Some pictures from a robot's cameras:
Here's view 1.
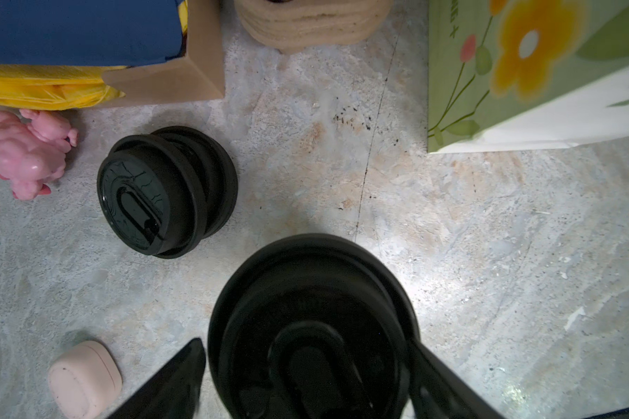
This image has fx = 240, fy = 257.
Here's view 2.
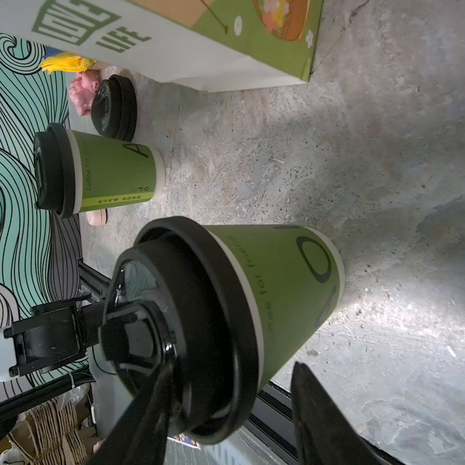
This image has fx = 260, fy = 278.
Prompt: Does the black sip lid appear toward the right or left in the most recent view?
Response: left

